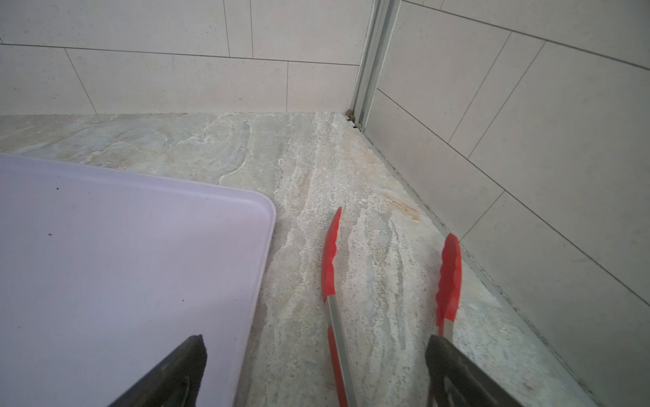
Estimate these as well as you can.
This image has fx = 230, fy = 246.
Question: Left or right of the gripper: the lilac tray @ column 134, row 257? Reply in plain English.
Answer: Left.

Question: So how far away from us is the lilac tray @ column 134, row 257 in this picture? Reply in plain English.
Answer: Roughly 194 mm.

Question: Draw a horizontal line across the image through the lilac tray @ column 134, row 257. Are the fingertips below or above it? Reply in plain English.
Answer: The fingertips appear below the lilac tray @ column 134, row 257 in the image.

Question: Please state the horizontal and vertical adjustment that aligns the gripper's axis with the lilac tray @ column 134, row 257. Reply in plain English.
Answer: The gripper should go 150 mm to the left and 26 mm down.

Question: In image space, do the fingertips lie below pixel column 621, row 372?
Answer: No.

